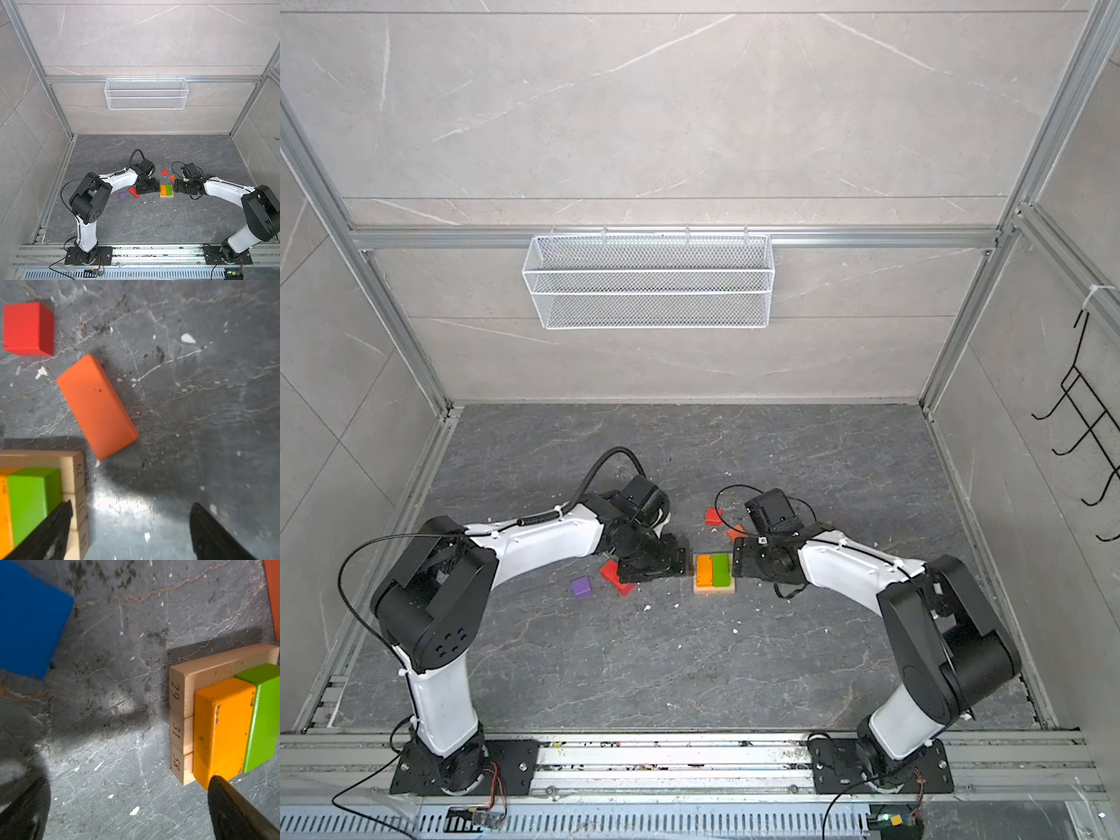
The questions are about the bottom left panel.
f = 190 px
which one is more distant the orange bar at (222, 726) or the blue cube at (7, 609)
The more distant is the orange bar.
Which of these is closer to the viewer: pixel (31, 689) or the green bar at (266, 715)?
Pixel (31, 689).
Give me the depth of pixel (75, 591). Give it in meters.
0.072 m.
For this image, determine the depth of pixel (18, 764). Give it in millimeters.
The camera is 89 mm from pixel (18, 764).
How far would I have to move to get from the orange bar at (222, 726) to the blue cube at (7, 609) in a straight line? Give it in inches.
It's about 4.0 in.
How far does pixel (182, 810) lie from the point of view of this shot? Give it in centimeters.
I'd say 17.0 cm.
